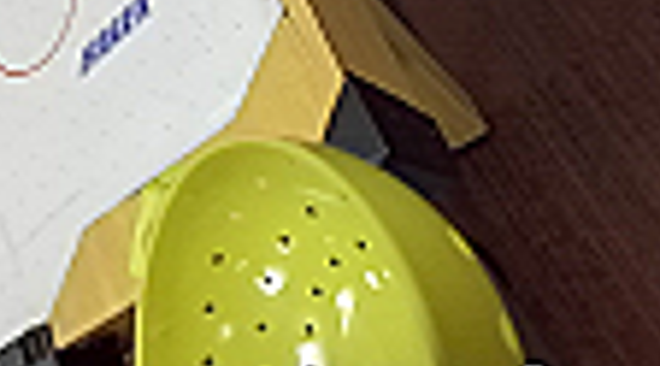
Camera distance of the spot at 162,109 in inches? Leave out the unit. 13.5
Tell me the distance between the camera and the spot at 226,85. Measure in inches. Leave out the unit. 12.6
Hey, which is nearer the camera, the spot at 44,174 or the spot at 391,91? spot at 391,91
